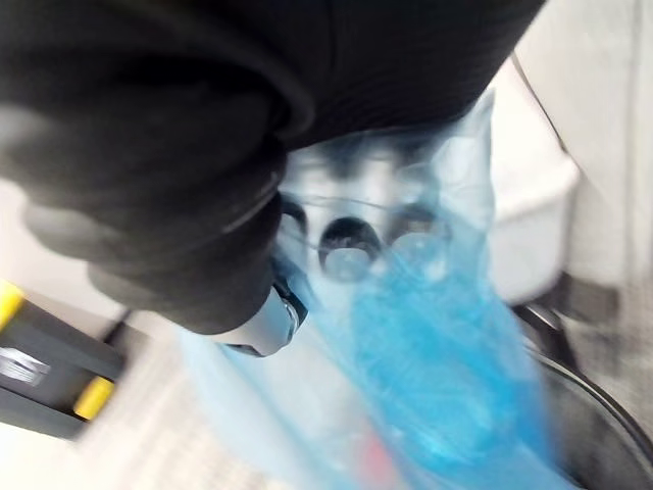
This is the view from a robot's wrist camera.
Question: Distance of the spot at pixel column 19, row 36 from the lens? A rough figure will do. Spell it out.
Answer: three centimetres

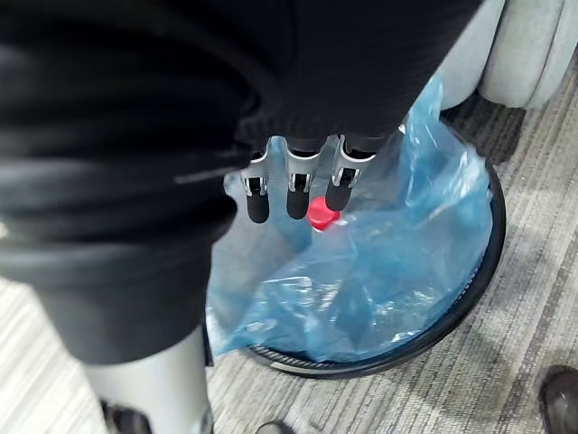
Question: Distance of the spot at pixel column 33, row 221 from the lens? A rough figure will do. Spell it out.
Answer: five centimetres

